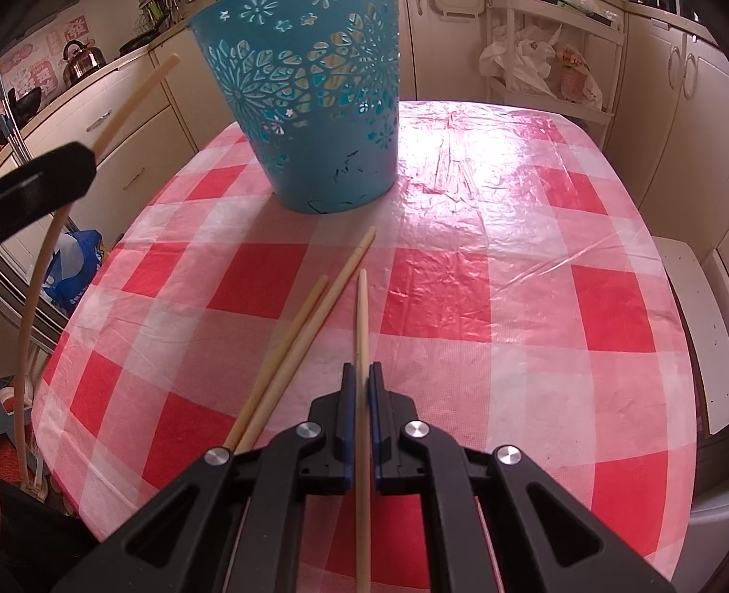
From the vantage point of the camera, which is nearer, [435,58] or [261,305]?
[261,305]

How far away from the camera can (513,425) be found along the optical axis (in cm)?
10.4

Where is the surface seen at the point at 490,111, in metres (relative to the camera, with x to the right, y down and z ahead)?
(0.146, -0.215, 0.269)

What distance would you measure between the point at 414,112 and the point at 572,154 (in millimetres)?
178

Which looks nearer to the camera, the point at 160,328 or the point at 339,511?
the point at 339,511

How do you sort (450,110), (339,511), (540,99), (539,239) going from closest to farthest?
(339,511)
(539,239)
(450,110)
(540,99)

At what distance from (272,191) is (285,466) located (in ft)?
0.72

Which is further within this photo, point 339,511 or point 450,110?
point 450,110

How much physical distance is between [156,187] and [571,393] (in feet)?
4.94

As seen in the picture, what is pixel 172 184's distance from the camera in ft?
0.92

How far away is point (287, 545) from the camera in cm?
4.2

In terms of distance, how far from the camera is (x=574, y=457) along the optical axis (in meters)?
0.09

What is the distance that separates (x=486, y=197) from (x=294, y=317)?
151 millimetres

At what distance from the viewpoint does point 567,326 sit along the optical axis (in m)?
0.12

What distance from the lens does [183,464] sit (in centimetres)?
11.0

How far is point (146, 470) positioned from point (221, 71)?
0.22 meters

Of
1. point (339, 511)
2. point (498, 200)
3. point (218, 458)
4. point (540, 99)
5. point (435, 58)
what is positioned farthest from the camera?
point (435, 58)

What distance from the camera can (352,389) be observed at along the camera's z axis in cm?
10.0

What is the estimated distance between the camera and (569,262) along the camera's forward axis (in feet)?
0.48

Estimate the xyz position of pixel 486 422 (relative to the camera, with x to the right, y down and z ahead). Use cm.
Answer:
(5.1, 5.2, 10.8)

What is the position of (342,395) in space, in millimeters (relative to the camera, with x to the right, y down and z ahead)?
(-7, 33, 95)

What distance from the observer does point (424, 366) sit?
128 mm
